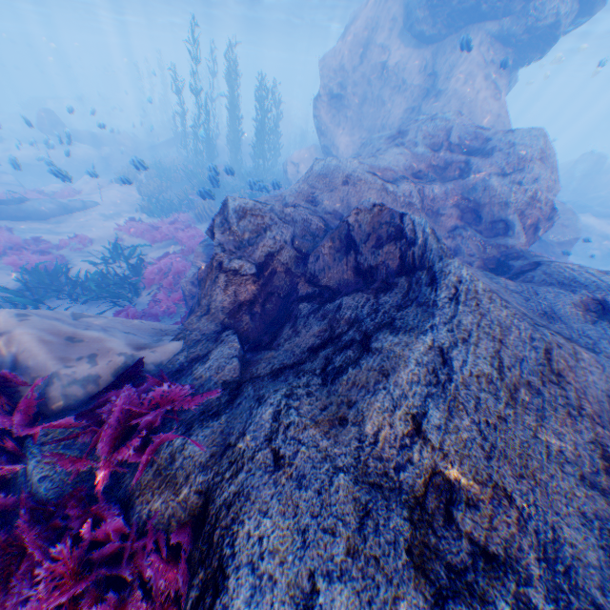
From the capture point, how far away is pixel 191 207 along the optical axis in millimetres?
16469

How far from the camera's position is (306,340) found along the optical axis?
13.6 feet

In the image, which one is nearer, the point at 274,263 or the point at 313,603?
the point at 313,603

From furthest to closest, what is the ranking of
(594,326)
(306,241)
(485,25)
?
(485,25)
(306,241)
(594,326)

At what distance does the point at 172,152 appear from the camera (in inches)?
1196

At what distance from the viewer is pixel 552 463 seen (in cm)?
262

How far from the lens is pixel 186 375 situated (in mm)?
3705

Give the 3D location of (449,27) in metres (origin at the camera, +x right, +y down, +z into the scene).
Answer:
(6.30, -12.13, 13.31)

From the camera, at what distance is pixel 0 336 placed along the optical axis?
3434mm

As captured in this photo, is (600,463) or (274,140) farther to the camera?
(274,140)

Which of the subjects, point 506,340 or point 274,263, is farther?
point 274,263

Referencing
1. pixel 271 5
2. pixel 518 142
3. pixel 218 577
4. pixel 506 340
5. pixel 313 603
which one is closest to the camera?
pixel 313 603

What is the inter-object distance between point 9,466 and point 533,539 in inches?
159

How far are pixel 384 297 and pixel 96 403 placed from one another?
3.59 metres

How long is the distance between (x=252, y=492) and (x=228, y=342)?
6.79ft

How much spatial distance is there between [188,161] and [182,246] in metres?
14.4

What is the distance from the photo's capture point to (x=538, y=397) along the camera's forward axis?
118 inches

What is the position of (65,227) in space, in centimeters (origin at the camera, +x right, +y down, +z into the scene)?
(-1095, -355, 1393)

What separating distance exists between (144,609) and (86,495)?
95 centimetres

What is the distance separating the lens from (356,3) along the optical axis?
2572 cm

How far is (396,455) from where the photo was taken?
248cm

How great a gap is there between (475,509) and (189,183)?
20797 millimetres

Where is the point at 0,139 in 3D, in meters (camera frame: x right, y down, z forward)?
(-25.88, -14.05, 25.92)
